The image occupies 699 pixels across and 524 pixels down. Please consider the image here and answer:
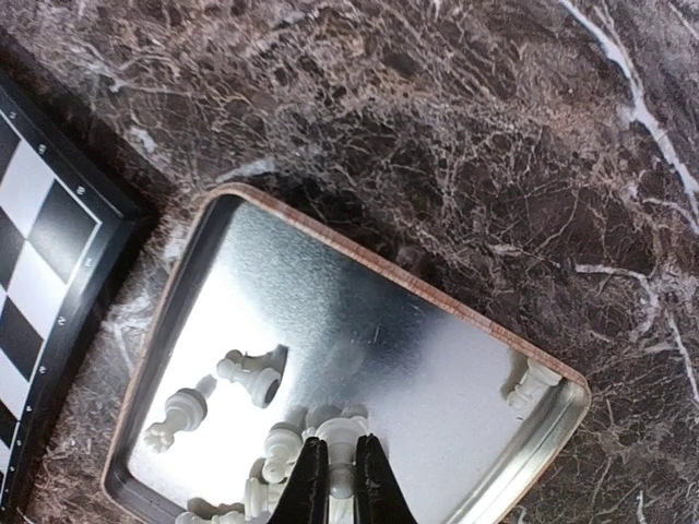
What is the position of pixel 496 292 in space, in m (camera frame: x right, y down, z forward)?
(0.059, 0.011, 0.132)

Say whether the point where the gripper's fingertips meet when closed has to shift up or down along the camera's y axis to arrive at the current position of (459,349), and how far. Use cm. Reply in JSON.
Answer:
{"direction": "up", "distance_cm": 1.9}

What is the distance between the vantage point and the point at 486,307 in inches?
5.24

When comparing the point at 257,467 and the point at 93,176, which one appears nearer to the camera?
the point at 93,176

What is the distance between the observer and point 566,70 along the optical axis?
0.121 metres

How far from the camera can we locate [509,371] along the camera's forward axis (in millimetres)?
135

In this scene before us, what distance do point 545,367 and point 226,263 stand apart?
124 mm

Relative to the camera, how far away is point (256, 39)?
12.6 cm

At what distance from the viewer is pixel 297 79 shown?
0.127 m

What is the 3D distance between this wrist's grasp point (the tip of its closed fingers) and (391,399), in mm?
49

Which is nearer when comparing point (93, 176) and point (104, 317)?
point (93, 176)

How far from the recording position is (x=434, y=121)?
127mm

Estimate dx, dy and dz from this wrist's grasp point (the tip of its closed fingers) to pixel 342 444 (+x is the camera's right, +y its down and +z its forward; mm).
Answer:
(0, -4, -2)

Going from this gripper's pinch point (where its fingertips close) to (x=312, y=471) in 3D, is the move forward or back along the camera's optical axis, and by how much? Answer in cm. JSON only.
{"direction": "back", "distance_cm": 2.0}

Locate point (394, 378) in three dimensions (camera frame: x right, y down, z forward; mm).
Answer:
(21, 44, 137)

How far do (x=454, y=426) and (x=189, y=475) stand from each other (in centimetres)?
12.3

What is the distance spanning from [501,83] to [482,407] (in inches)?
5.06

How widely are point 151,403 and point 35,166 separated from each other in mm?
115

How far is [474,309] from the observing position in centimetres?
13.3

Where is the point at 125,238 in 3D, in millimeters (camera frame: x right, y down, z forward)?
(-78, -9, 121)

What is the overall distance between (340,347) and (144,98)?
0.420 feet

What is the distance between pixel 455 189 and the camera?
12.9cm

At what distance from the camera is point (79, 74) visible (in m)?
0.130

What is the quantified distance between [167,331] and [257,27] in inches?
4.91
